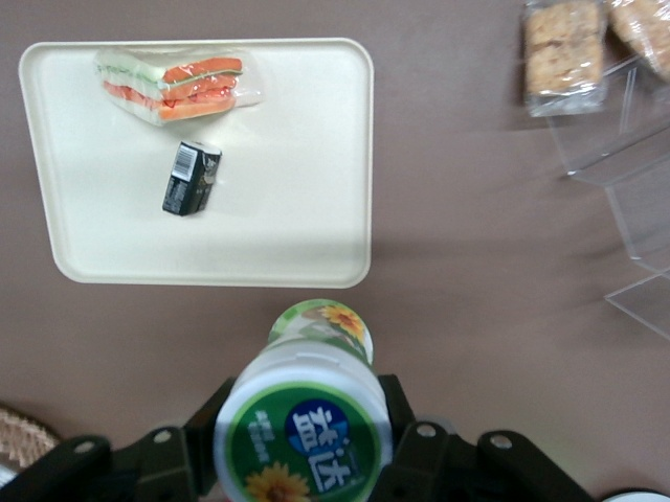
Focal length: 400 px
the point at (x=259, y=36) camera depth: 42.1cm
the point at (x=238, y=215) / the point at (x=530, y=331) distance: 37.1cm
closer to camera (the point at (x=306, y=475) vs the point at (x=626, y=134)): the point at (x=306, y=475)
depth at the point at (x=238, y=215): 46.7cm
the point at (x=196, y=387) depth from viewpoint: 52.7cm
